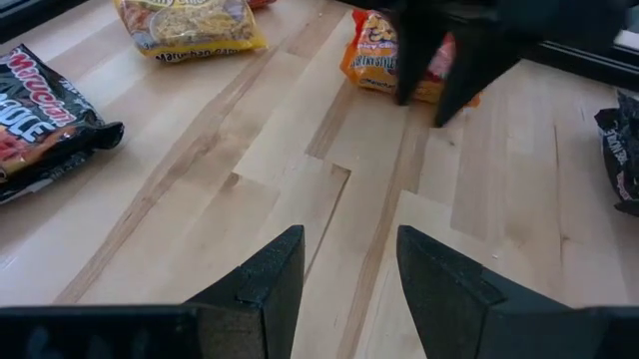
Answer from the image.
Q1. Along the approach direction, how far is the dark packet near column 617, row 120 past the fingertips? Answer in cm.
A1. Close to 22 centimeters.

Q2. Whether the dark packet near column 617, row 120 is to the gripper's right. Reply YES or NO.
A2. YES

